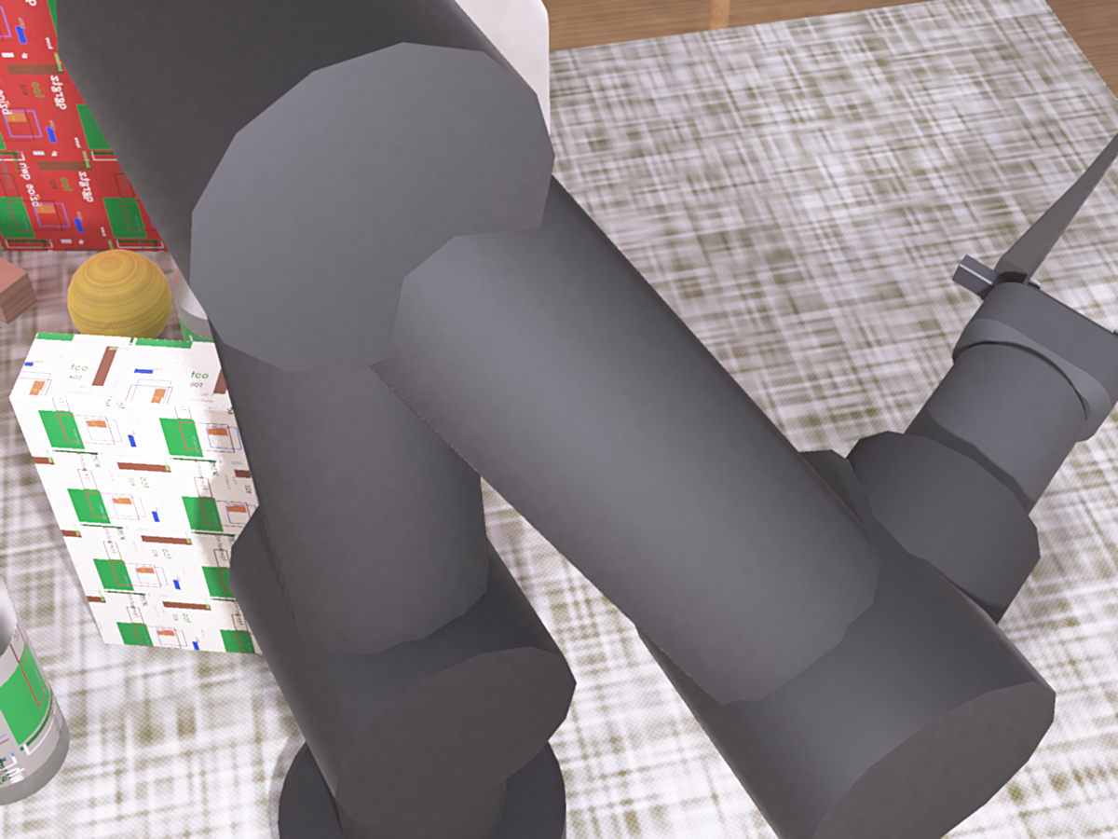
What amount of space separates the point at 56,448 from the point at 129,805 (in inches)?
6.72

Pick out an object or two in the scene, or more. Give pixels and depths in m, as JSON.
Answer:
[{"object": "box", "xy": [143, 483], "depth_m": 0.682}]

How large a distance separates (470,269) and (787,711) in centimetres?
16.8

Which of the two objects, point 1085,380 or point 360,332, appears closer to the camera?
point 360,332

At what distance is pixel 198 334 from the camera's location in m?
0.801

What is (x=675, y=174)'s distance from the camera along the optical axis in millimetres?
1014

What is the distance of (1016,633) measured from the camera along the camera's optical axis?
0.781 metres

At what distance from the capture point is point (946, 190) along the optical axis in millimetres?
1002

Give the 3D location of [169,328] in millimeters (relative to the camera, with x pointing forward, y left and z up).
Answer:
(925, 225, 52)

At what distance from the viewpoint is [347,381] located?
43.6 centimetres

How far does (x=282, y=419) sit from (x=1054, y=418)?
0.261 meters

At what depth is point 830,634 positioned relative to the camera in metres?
0.467

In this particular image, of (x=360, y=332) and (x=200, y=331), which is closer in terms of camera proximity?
(x=360, y=332)

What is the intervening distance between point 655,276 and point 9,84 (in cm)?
37.8

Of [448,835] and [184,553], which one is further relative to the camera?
[184,553]

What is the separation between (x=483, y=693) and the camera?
0.548 metres

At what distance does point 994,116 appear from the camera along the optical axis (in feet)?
3.448

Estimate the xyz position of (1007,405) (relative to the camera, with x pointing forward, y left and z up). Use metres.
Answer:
(0.537, -0.150, 0.005)
